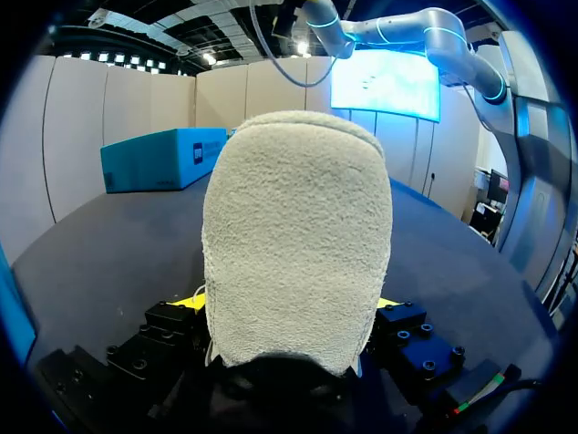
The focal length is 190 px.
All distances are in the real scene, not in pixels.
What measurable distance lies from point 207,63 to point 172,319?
5.145m

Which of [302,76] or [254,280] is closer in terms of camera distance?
[254,280]

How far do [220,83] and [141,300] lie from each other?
2.841 m

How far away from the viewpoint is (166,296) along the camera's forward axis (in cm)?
12.7

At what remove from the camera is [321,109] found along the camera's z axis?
1.908 m

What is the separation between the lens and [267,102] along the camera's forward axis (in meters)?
2.051

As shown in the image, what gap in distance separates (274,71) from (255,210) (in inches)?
100.02

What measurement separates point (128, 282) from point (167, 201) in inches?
9.19

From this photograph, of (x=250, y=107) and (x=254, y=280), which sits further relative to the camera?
(x=250, y=107)

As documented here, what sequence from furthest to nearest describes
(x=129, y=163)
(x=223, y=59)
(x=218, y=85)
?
(x=223, y=59) → (x=218, y=85) → (x=129, y=163)

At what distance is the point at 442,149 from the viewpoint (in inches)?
67.87

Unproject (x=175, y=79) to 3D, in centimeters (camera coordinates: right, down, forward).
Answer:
(-156.3, -191.9, 181.8)

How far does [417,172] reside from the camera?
1.957 metres

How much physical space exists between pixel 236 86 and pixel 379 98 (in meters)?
1.777

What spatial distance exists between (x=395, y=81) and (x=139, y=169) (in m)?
1.837

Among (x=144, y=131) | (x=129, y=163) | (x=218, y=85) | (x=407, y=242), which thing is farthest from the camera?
(x=218, y=85)

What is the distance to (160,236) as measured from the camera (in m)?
0.210

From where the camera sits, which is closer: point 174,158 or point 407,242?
point 407,242

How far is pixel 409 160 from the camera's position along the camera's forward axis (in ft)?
5.994

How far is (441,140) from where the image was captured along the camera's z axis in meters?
1.686

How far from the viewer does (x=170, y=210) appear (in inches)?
11.29

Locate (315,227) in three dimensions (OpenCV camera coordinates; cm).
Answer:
(0.7, 0.3, 5.2)

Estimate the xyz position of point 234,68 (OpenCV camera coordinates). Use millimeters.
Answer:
(-714, -1984, 1940)
